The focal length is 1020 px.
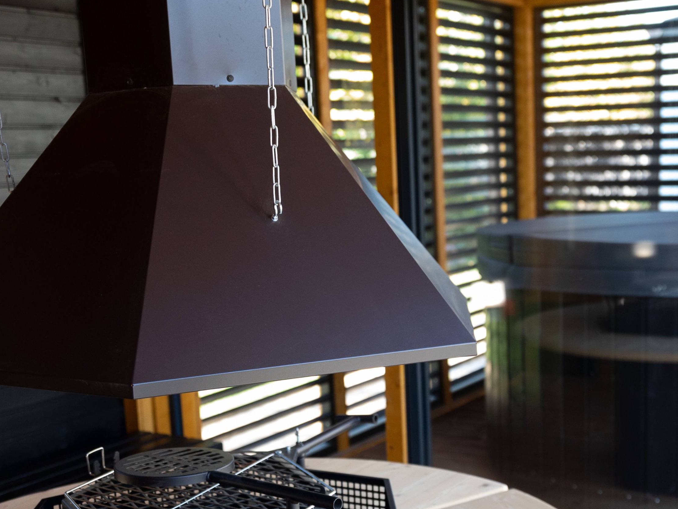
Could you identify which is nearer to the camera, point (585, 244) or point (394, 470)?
point (394, 470)

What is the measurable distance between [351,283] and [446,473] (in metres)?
0.86

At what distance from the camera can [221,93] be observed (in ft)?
6.24

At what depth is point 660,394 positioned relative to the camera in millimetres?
2879

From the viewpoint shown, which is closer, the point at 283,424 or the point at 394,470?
the point at 394,470

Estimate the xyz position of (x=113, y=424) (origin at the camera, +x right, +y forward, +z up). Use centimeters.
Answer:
(-80, 376, -62)

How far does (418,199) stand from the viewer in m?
3.40

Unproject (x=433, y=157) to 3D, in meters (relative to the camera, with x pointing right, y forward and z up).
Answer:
(0.31, 3.36, 0.31)

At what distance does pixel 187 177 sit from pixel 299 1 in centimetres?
215

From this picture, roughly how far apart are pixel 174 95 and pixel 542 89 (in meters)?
1.51

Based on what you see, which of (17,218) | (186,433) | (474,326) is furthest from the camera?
(186,433)

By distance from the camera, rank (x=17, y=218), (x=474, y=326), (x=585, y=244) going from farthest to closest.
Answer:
(x=585, y=244) → (x=474, y=326) → (x=17, y=218)

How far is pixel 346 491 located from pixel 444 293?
0.50 meters

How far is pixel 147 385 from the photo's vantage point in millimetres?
1503

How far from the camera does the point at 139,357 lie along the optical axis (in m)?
1.55

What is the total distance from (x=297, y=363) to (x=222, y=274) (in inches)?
8.1

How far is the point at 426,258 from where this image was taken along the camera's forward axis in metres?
1.89

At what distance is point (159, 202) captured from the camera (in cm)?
174

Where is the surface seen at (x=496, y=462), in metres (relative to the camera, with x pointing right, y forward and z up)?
(0.52, 3.28, -0.68)

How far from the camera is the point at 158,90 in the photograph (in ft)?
6.24

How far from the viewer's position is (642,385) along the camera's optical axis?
9.56 feet

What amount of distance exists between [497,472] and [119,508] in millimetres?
1669
